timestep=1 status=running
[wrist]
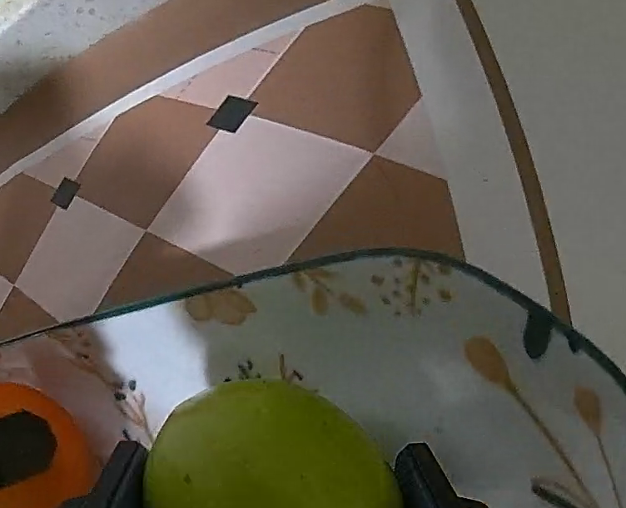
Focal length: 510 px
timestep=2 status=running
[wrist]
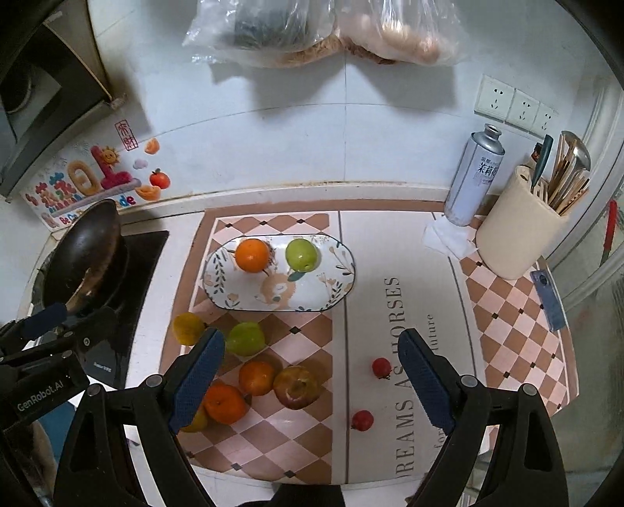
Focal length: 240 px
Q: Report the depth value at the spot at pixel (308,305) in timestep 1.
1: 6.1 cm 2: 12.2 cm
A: 2
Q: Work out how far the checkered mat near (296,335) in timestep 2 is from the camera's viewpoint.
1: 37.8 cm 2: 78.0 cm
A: 1
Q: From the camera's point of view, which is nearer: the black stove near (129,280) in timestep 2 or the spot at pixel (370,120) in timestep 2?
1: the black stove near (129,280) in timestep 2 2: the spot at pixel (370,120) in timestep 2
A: 2
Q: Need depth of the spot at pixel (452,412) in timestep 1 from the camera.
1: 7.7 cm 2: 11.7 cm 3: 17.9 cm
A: 2
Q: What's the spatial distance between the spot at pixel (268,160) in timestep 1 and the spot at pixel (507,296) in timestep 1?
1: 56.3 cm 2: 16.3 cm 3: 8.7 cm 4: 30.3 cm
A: 3
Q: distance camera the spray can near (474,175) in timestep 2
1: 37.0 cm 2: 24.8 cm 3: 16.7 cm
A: 1
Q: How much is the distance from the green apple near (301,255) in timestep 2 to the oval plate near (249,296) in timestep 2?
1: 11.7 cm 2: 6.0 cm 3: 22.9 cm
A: 1
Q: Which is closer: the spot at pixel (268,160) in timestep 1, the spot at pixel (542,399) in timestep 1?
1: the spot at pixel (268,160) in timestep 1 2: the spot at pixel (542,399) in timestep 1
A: 2
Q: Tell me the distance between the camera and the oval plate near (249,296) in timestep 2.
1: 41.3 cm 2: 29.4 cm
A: 1
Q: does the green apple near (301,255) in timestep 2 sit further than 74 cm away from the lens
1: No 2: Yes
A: 1
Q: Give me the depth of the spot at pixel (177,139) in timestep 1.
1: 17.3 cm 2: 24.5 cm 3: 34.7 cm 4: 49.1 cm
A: 1
